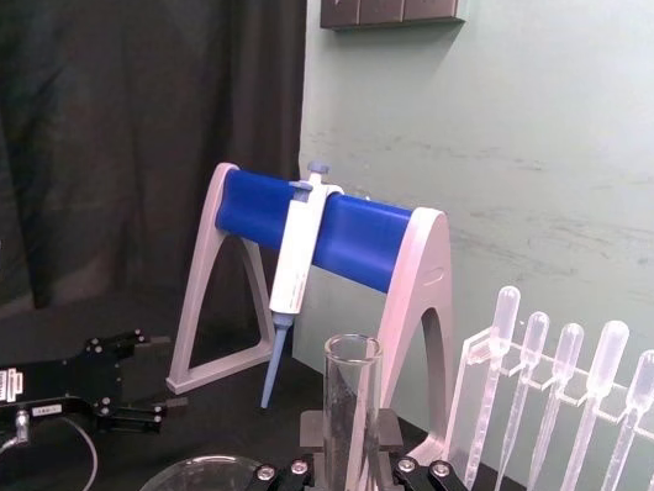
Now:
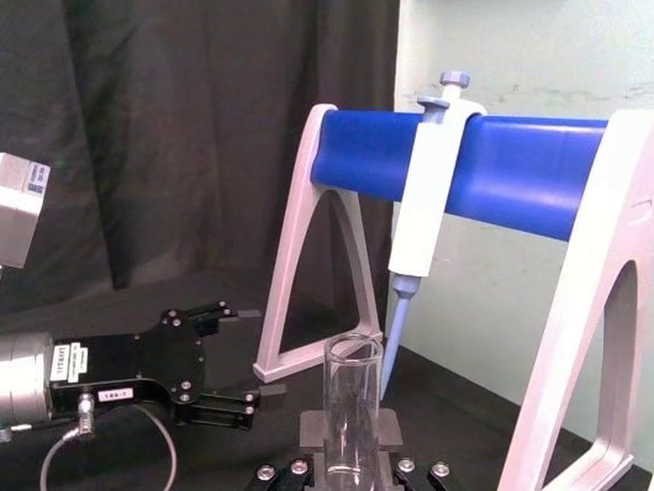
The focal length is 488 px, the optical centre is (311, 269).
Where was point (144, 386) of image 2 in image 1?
[71, 403]
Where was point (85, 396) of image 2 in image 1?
[22, 412]
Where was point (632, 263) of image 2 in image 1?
[433, 309]
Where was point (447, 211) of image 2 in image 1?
[314, 264]
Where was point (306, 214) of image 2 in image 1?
[212, 252]
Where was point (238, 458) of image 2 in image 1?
[149, 457]
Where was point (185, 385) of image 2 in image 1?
[105, 401]
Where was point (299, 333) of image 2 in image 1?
[207, 350]
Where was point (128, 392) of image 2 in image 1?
[58, 408]
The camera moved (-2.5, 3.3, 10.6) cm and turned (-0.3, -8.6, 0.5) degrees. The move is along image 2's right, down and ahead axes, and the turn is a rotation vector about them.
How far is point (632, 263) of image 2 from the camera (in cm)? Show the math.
Match in image 1: (433, 309)
Lens distortion: small
With the camera's turn undone = (433, 309) rotated by (0.3, 8.6, -0.5) degrees = (515, 307)
Disparity in x = 515 − 632 = -117 px
Pixels from centre = 515 − 311 = 204 px
Depth = (focal length × move right − pixels from centre × move ahead) / disparity = (488 × (-2.5) − 204 × 10.6) / (-117) = (-1220 − 2162.4) / (-117) = -3382.4 / (-117) = 28.9 cm
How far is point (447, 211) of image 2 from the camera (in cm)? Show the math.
Match in image 1: (314, 264)
Lens distortion: small
With the camera's turn undone = (314, 264) rotated by (0.3, 8.6, -0.5) degrees = (388, 261)
Disparity in x = 388 − 447 = -59 px
Pixels from centre = 388 − 311 = 77 px
Depth = (focal length × move right − pixels from centre × move ahead) / disparity = (488 × (-2.5) − 77 × 10.6) / (-59) = (-1220 − 816.2) / (-59) = -2036.2 / (-59) = 34.5 cm
